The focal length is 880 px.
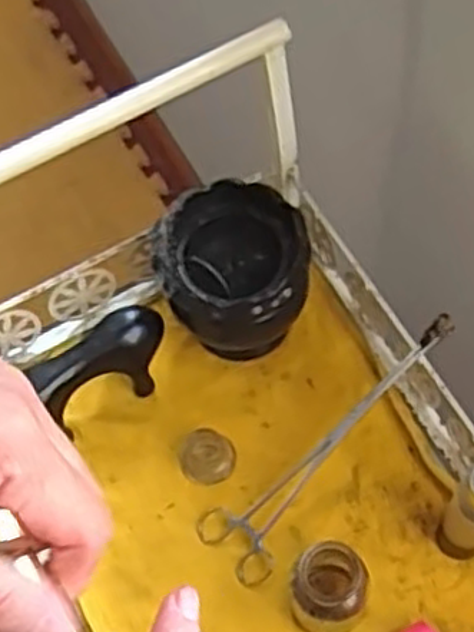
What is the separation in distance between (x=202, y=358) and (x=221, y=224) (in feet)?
0.373

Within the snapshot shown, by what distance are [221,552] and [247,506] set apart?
0.136 ft

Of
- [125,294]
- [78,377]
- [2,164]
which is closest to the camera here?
[2,164]

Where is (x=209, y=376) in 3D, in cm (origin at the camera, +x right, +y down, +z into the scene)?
(-2.2, 5.1, 73.9)

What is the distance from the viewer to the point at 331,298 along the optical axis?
756 millimetres

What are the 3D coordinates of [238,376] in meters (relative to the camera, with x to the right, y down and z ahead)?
(0.002, 0.051, 0.738)

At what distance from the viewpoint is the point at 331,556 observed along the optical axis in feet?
2.106

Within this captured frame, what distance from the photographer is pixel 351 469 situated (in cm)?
68.9

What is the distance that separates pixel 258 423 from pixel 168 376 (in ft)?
0.280

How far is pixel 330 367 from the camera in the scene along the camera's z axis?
28.87 inches

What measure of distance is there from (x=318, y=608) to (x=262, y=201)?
0.309 m

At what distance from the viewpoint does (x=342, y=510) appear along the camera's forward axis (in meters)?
0.671

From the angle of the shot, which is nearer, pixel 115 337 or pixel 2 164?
pixel 2 164

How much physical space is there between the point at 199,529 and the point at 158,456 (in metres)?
0.070

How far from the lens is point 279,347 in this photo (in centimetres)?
74.5

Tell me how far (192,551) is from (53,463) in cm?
42.3

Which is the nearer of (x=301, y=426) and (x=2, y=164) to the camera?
(x=2, y=164)

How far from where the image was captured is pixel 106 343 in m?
0.686

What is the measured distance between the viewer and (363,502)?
26.48 inches

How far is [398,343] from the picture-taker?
2.261 feet

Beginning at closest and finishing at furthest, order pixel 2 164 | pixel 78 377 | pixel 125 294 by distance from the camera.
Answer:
pixel 2 164 → pixel 78 377 → pixel 125 294

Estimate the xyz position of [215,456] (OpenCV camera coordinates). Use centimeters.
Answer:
(-1.7, 11.0, 68.8)
